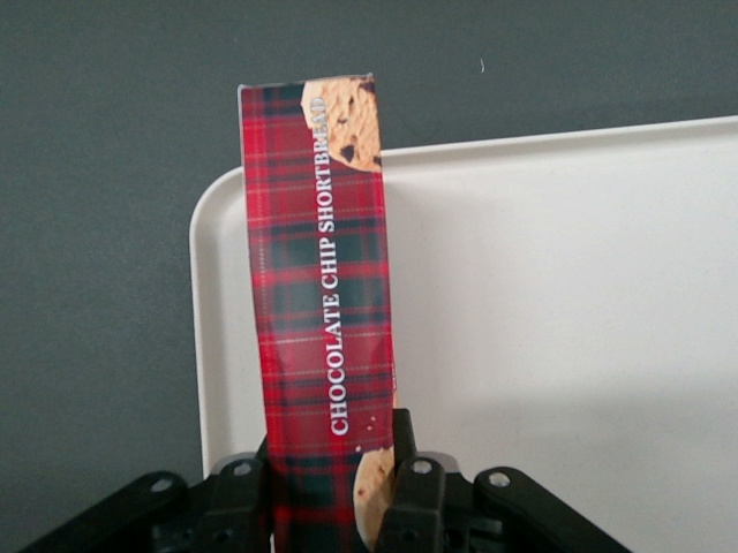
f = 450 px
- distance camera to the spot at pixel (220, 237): 22.2 cm
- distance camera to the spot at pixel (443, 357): 21.5 cm
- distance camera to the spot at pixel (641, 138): 22.3 cm
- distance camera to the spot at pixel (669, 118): 22.6 cm
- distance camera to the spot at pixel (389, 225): 22.3 cm
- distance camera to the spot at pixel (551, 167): 22.5 cm
